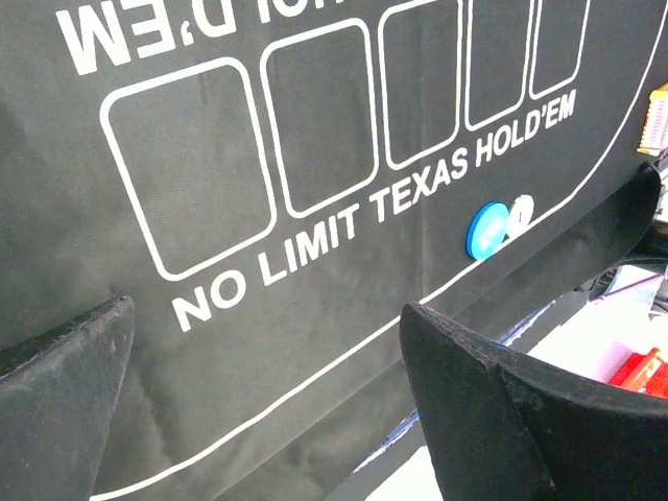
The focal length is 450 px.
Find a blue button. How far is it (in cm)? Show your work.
Position in the image: (486, 234)
Edge pixels: (474, 258), (501, 204)
Size in pixels = √((501 - 474)² + (258 - 204)²) = 60 px
Physical size ≈ 5.0 cm
Depth = focal length × physical size / size in pixels = 450 × 5.0 / 60 = 37.5 cm
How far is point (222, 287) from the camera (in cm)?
24.7
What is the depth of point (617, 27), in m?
0.39
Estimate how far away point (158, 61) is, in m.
0.19
